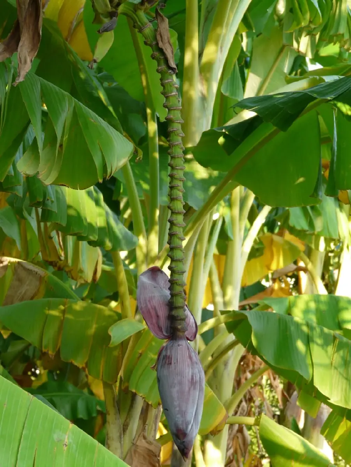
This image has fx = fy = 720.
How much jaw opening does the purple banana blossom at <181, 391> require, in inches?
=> Roughly 2.9 inches.
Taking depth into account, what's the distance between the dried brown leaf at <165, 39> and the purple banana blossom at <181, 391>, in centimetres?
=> Roughly 57.9 centimetres.
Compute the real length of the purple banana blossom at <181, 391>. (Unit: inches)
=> Roughly 7.7 inches.
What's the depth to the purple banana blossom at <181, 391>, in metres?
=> Roughly 1.163 metres.
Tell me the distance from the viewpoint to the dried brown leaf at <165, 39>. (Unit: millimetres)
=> Roughly 1196 millimetres.
